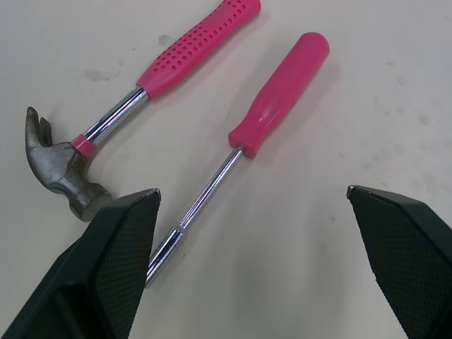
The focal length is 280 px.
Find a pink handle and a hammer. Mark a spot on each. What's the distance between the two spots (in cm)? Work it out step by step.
Pink handle: at (301, 63), depth ≈ 15.2 cm
Hammer: at (58, 165), depth ≈ 13.9 cm
Gap in the image plane ≈ 13.7 cm
Depth gap = 15.2 - 13.9 = 1.3 cm
Straight-line distance = √(gap in the image plane² + depth gap²) = √(13.7² + 1.3²) = 13.8 cm
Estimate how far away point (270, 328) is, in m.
0.117
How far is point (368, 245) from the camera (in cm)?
9.0
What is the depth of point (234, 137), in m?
0.141
